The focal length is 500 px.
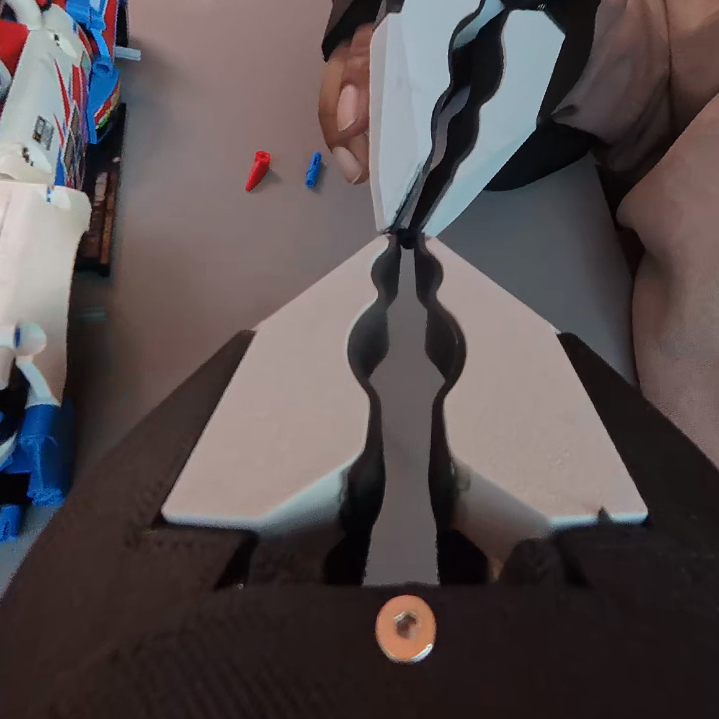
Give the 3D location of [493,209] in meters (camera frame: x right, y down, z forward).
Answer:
(0.082, -0.092, 0.283)

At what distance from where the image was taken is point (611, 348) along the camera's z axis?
0.825 ft

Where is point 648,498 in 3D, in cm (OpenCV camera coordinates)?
(3.9, 1.8, 6.7)

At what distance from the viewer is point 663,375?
231 mm

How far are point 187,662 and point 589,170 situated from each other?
1.251ft

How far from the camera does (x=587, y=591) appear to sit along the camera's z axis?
60 millimetres

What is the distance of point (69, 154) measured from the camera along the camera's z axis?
0.177m

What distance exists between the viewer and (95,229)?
0.635 feet

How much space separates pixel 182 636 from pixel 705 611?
0.056m

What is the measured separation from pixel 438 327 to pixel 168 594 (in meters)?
0.063

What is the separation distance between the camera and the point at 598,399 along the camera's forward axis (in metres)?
0.080

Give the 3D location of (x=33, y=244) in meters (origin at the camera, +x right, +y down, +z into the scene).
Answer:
(-0.086, -0.033, 0.140)

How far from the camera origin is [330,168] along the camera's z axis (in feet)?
0.854

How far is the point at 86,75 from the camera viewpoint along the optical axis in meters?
0.199

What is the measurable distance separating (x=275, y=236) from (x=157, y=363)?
0.077 metres

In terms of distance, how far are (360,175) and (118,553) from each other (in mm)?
155

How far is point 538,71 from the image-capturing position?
15.8 cm
